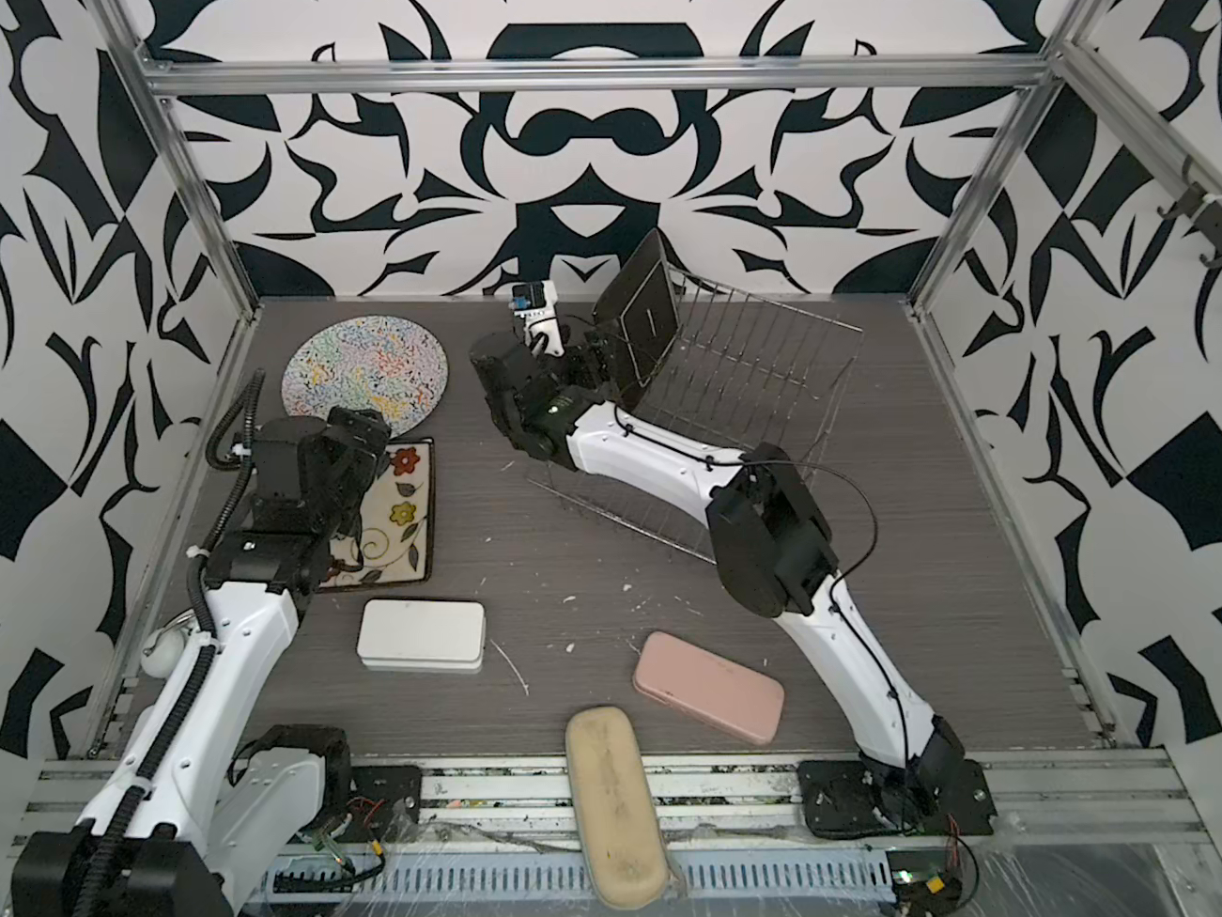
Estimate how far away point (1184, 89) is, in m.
0.771
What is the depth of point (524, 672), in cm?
84.7
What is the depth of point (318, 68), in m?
0.966
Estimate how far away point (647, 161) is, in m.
1.091
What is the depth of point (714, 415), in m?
1.037
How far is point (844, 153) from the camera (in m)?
1.079
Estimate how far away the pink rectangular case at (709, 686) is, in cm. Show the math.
Actual size ≈ 17.0 cm
Opposite edges: (636, 658), (782, 714)
Size in the image = √((782 - 636)² + (714 - 658)²) = 156 px
Focal length ≈ 710 px
Depth = focal length × actual size / size in the image = 710 × 17.0 / 156 = 77.4 cm
